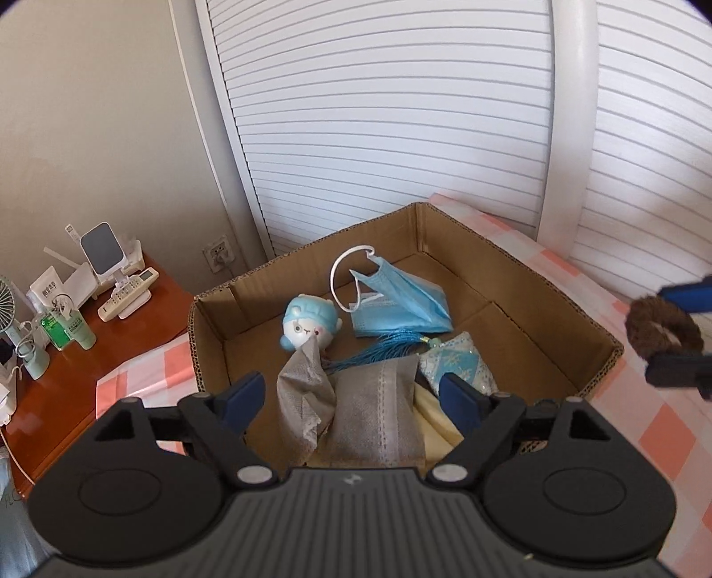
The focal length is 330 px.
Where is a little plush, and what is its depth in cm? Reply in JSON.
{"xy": [310, 315], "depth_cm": 26.2}
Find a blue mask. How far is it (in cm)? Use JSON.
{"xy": [404, 302], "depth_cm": 25.4}
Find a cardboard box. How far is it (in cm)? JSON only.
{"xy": [542, 348], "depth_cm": 24.2}
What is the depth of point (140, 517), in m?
0.040
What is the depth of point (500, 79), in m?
0.318
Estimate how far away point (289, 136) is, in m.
0.629
